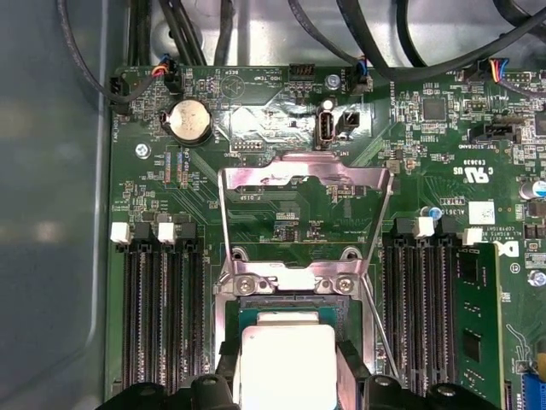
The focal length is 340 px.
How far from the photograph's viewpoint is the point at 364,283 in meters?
0.16

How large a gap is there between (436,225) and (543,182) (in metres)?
0.06

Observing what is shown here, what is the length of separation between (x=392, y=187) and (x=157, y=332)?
5.27 inches

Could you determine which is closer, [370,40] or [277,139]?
[370,40]

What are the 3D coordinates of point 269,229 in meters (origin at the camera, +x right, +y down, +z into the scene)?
(-0.001, 0.010, 0.166)

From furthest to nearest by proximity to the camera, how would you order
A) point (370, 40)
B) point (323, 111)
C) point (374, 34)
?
point (374, 34) > point (323, 111) > point (370, 40)

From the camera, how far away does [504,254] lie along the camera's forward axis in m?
0.17

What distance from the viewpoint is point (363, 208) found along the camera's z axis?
0.548 ft

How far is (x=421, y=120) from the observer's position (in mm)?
171

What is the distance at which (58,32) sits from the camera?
12.9 cm

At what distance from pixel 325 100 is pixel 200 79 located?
63 millimetres

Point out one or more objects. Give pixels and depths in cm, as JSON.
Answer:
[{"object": "cpu", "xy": [289, 360], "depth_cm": 14.0}, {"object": "load plate", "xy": [303, 171], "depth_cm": 11.9}]

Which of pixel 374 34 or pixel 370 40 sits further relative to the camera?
pixel 374 34

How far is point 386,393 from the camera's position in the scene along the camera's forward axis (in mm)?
98

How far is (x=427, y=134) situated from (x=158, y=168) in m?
0.14

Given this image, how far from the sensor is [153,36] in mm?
188

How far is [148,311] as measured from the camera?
15.9 cm

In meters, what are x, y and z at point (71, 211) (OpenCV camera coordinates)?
(-0.083, 0.001, 0.139)
